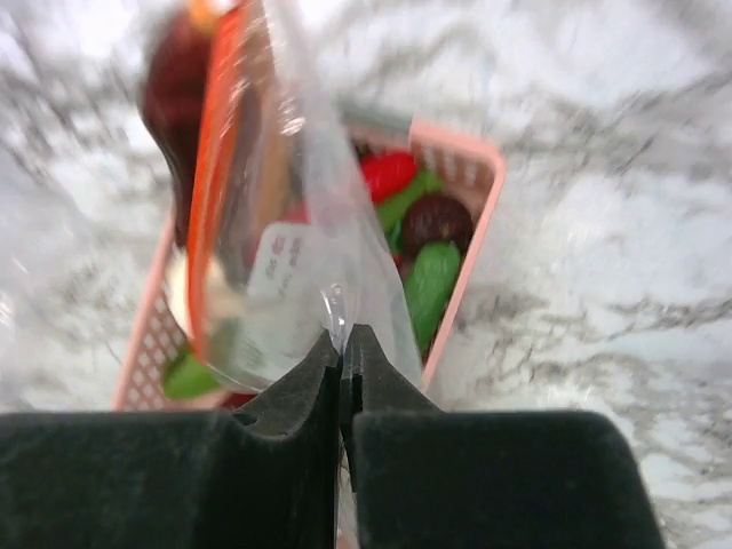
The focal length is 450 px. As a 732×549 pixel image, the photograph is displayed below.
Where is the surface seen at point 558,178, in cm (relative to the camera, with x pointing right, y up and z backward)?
(14.1, 7.2, -33.2)

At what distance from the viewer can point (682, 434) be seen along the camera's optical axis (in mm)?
315

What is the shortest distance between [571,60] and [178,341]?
14.68 inches

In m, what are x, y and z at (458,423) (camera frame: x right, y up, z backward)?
(0.007, -0.011, -0.034)

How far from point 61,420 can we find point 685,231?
374 mm

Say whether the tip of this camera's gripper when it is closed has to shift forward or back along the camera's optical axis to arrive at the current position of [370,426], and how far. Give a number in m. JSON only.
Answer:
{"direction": "back", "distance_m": 0.115}

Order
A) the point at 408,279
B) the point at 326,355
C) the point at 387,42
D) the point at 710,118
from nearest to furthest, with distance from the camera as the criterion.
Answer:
the point at 326,355
the point at 408,279
the point at 710,118
the point at 387,42

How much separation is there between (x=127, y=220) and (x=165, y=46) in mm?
242

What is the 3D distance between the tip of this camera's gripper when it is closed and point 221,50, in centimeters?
15.2

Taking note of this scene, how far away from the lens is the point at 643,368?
320 millimetres

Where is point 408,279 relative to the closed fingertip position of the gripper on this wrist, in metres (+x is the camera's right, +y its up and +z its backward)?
(0.032, 0.016, -0.135)

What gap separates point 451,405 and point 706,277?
0.203m

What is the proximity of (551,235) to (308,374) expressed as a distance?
11.20 inches

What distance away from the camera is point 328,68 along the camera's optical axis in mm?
374

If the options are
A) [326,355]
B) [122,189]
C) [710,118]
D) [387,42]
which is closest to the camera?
[326,355]

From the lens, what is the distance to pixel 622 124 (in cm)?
32.1

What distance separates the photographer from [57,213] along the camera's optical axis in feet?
1.458

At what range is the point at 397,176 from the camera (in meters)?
0.300

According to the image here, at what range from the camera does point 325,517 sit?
0.072m

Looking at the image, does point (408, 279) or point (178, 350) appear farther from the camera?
point (178, 350)

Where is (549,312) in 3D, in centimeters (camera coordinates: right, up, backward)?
(13.6, -2.7, -33.5)

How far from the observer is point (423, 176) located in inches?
12.50

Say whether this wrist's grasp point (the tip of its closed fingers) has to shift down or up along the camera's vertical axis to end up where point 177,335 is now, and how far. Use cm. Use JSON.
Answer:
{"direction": "down", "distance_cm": 2.9}

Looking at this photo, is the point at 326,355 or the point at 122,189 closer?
the point at 326,355

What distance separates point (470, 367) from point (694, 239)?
0.596ft

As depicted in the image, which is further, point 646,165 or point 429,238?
point 646,165

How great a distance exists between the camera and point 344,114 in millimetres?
285
